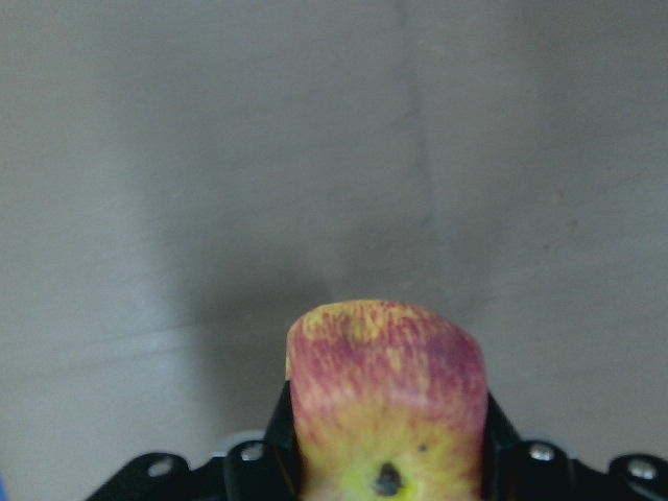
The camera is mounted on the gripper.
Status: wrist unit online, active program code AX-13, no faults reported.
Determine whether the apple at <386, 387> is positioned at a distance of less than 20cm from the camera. Yes.
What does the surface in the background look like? It is a plain, greyish surface with a few faint lines and small specks.
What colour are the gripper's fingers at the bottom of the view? The gripper's fingers are black.
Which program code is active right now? The active program code is AX-13.
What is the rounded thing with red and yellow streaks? It is an apple.
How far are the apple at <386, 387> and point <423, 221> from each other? My estimate is 8.7cm.
